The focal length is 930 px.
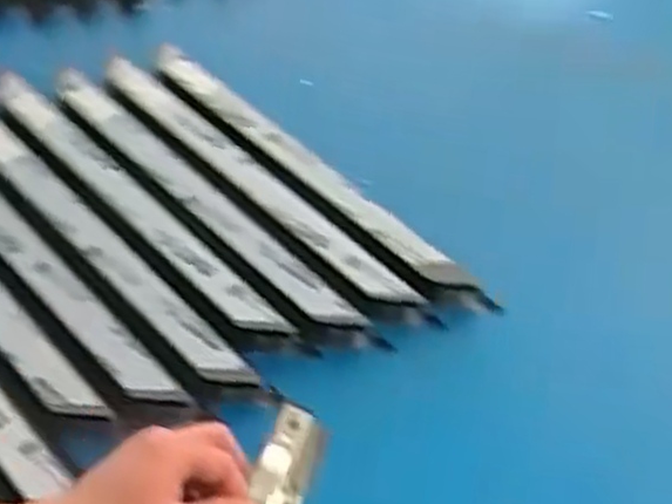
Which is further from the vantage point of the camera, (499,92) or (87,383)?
(499,92)

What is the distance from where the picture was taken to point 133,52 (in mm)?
1255

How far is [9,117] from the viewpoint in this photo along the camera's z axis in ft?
3.605

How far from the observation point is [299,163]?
1084mm

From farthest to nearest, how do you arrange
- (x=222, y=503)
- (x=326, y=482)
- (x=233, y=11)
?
(x=233, y=11), (x=326, y=482), (x=222, y=503)

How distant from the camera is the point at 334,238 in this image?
3.382 ft

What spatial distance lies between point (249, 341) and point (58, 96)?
16.57 inches

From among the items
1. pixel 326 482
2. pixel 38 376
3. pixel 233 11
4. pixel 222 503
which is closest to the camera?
pixel 222 503

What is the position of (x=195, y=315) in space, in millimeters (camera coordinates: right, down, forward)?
(-143, 65, 948)

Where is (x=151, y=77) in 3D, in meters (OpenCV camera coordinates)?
(-0.240, -0.227, 1.193)

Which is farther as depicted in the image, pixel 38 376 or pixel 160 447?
pixel 38 376

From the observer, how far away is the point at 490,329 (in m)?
1.027

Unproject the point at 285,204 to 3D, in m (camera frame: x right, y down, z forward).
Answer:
(-0.057, -0.053, 1.046)

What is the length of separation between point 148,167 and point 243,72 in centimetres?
37.0

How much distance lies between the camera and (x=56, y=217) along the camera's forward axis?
1.014m

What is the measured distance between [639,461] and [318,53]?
2.546ft

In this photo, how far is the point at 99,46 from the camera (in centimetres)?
127.9

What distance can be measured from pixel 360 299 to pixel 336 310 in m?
0.029

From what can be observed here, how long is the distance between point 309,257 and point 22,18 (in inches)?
24.31

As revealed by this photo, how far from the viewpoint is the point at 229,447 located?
0.568 m

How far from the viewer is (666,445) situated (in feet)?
3.050

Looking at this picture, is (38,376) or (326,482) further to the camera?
(326,482)

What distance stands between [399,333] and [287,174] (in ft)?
0.745
